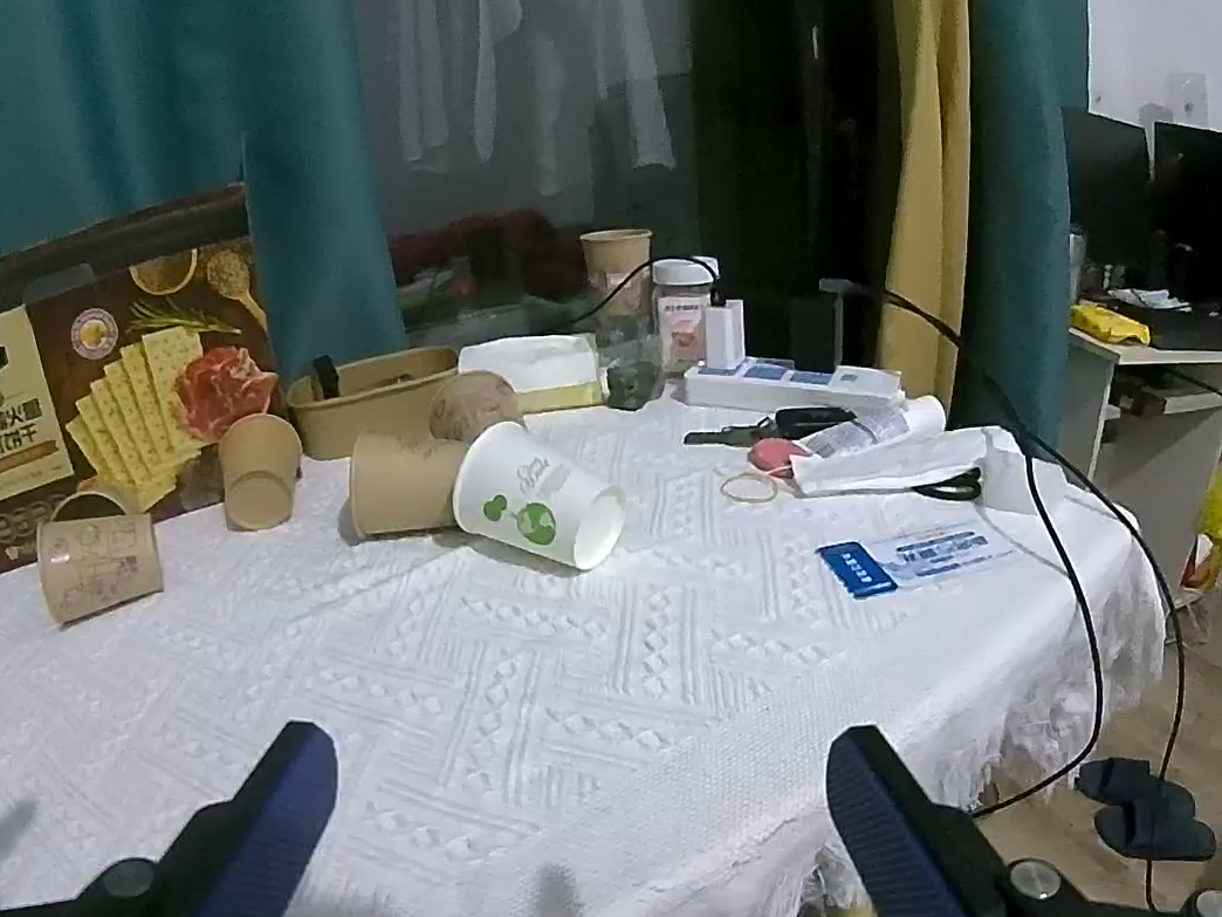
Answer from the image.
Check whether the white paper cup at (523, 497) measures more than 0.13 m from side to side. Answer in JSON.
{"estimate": false}

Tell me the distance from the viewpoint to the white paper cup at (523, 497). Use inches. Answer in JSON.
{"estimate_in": 15.8}

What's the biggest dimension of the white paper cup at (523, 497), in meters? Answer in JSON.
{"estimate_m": 0.099}

